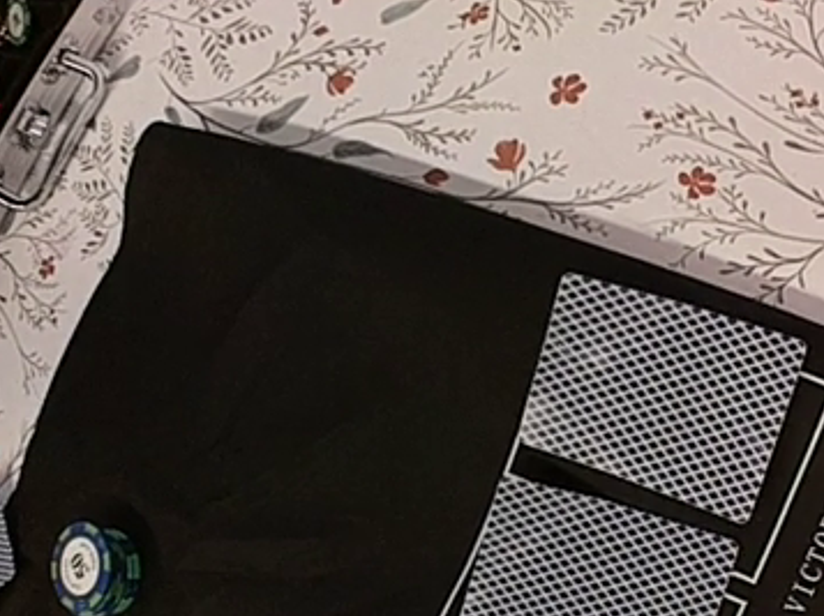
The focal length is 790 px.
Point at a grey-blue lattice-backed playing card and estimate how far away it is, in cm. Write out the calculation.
Location: (663, 393)
Opposite edges: (541, 355), (778, 434)
Size in pixels = sqrt((778 - 541)^2 + (434 - 355)^2) = 250 px
Actual size ≈ 8.4 cm
Depth = focal length * actual size / size in pixels = 790 * 8.4 / 250 = 26.5 cm
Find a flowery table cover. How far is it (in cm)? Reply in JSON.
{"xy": [765, 104], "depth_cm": 29.2}
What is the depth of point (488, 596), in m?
0.271
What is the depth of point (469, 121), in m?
0.331
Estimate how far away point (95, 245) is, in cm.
38.7
